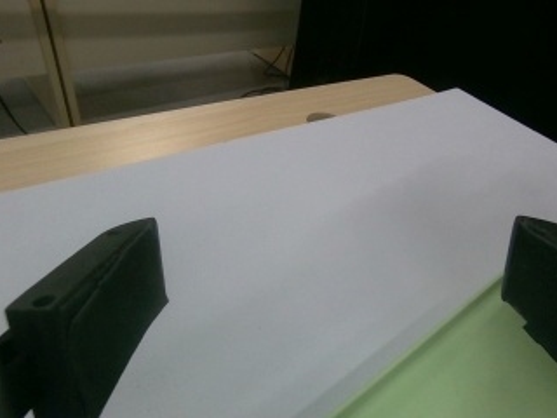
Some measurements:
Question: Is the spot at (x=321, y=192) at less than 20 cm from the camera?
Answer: no

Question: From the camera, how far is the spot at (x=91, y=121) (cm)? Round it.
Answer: Looks like 147 cm.

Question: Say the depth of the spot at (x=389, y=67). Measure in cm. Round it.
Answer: Approximately 140 cm.

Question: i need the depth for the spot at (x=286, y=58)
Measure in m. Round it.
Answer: I'd estimate 2.05 m.

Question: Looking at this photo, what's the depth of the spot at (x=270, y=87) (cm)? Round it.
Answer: I'd estimate 196 cm.

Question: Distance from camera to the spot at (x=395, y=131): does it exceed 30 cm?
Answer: yes

